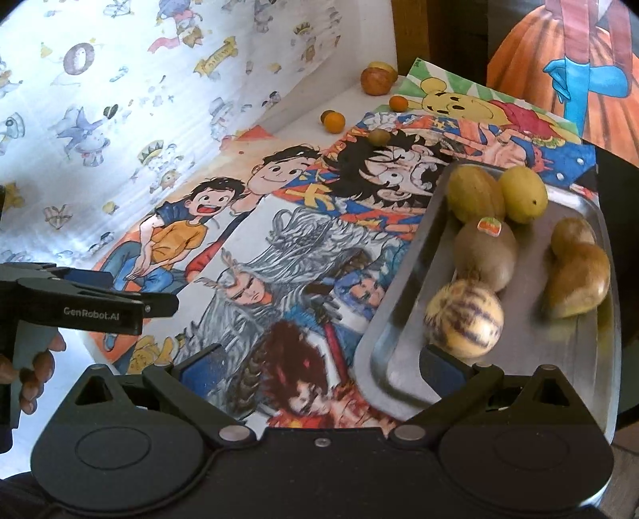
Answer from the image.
Operator: Depth reading at the stickered brown kiwi near (x=485, y=256) in centimeters?
Robot: 19.0 centimetres
Operator: Find the distance between the surface at (x=299, y=45) and the camera. Answer in centimeters.
Robot: 36.1 centimetres
Operator: Is it the case that the surface at (x=146, y=353) is closer to the camera than the surface at (x=95, y=236)?
Robot: yes
Operator: In this image, is the surface at (x=150, y=188) over 40 centimetres away from the camera?
Robot: no
Operator: How far is the surface at (x=346, y=157) from where the picture was taken in centimeters?
Robot: 36.9 centimetres
Operator: Is the surface at (x=306, y=336) more than 14 centimetres from where the picture was taken?
Robot: yes
